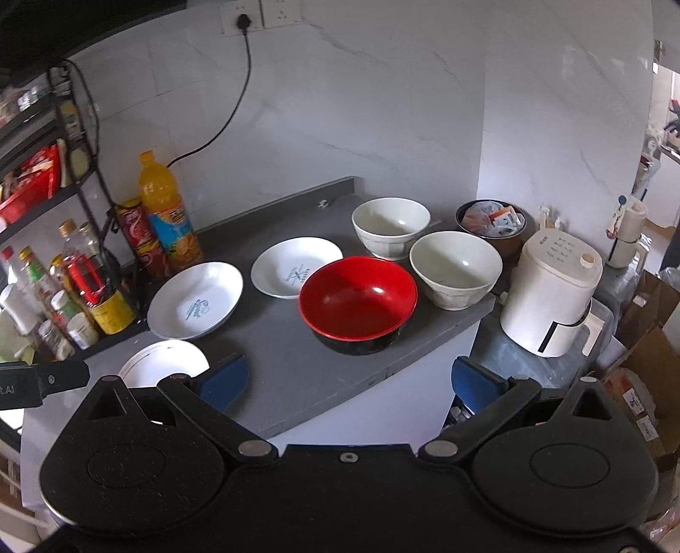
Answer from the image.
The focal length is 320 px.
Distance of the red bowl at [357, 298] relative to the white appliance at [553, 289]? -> 0.410m
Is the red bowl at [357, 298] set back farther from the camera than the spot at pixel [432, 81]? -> no
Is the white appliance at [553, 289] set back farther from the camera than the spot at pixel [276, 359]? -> yes
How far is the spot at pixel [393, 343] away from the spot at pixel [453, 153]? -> 0.769m
